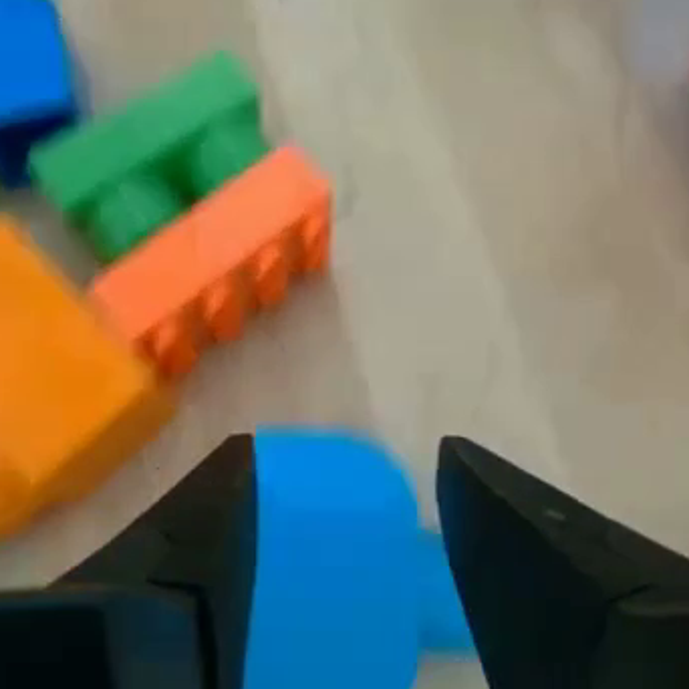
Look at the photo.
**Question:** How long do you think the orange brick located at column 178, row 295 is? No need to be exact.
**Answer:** about 6 centimetres

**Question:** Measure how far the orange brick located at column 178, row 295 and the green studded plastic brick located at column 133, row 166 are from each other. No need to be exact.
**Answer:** about 4 centimetres

